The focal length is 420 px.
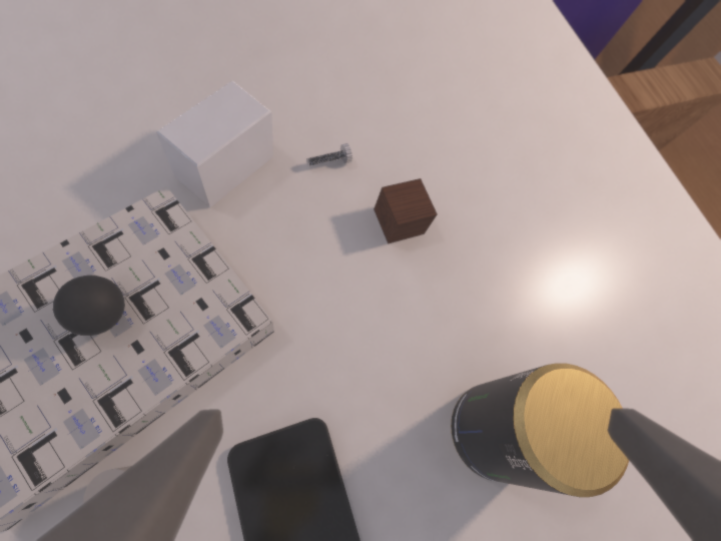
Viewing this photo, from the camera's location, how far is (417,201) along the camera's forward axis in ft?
1.209

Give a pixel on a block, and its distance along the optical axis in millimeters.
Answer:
(405,210), 363 millimeters

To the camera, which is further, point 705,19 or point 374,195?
point 705,19

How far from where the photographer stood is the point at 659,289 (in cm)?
42.3

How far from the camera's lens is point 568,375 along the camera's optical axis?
25.3 cm

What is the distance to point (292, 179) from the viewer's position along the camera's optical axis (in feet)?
1.316

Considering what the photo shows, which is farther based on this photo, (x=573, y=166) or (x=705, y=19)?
(x=705, y=19)

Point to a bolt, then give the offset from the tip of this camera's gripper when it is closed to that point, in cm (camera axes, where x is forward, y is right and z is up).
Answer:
(332, 156), offset (31.8, -3.8, 14.1)

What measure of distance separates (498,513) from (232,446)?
208 millimetres

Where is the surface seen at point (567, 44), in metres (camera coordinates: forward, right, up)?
(0.545, 0.270, 0.295)

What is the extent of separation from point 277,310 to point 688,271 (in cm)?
42.3

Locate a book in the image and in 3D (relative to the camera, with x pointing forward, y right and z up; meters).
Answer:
[122, 366], at (0.283, -0.161, -0.065)

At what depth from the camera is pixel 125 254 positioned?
0.312 m

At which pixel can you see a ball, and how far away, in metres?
[88,305], 0.258 metres

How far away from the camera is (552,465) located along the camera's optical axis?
0.760 ft

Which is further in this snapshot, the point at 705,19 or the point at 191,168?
the point at 705,19

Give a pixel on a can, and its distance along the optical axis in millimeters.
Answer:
(541,431), 238 millimeters

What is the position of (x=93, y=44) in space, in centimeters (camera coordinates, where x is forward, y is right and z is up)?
(42.2, -27.0, 22.8)

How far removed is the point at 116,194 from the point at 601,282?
18.18 inches

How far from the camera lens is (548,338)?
0.382 metres

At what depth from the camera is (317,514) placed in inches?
11.54

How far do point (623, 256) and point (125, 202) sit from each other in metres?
0.483
